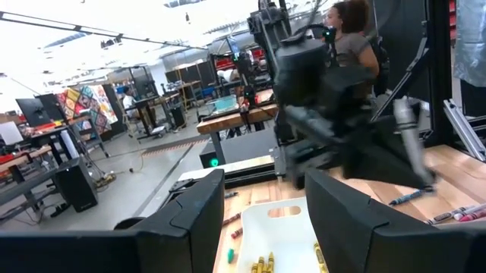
Hey, is the white plastic bin at x=282, y=235 within 0.22 metres of your fingertips right now? -> no
